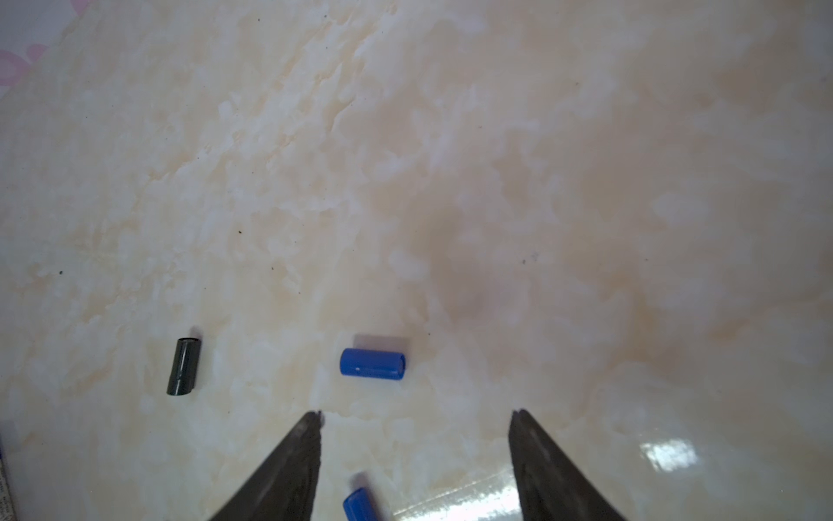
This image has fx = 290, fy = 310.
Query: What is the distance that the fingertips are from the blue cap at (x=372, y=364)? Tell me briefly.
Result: The gap is 6.7 centimetres.
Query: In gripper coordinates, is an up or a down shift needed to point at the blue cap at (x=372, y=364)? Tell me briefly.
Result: It's down.
